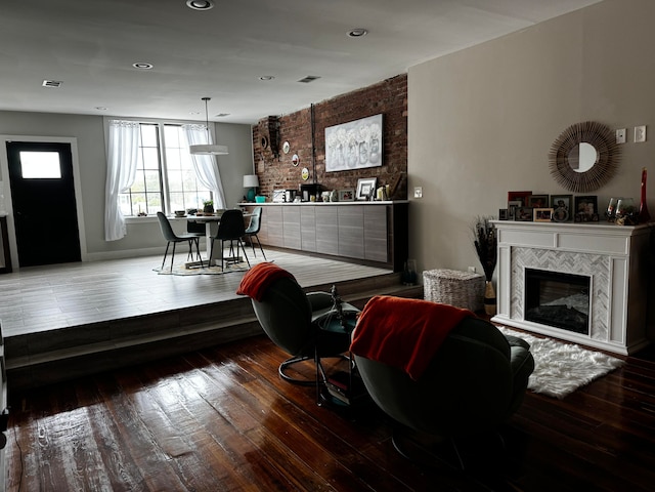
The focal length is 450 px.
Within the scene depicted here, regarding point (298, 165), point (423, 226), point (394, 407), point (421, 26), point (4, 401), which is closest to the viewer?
point (394, 407)

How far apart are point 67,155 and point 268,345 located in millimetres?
5935

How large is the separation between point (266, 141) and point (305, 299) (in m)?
6.58

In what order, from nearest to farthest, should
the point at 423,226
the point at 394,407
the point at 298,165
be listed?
the point at 394,407
the point at 423,226
the point at 298,165

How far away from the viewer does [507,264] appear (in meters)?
4.38

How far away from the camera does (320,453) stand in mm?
2334

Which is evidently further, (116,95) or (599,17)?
(116,95)

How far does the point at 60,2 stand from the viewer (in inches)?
134

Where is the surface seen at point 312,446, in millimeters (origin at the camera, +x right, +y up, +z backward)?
(-80, -1077, -2404)

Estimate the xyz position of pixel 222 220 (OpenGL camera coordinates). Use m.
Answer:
(-1.44, 0.34, -6.12)

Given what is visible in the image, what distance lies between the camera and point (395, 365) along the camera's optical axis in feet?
6.23

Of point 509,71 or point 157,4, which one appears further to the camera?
point 509,71

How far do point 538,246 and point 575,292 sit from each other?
0.50m

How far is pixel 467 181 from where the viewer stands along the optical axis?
16.9 ft

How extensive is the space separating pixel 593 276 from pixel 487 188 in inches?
62.0

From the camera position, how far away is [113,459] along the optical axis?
2357 millimetres

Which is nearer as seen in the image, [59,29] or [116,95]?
[59,29]

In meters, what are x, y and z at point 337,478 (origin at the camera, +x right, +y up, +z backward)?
(0.05, -1.10, -2.12)

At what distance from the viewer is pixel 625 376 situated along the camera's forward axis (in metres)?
3.17

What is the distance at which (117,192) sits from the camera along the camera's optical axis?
807 centimetres

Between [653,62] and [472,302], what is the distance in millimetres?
2695

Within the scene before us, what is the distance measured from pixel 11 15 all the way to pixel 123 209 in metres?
5.03

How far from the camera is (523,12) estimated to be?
13.1 feet
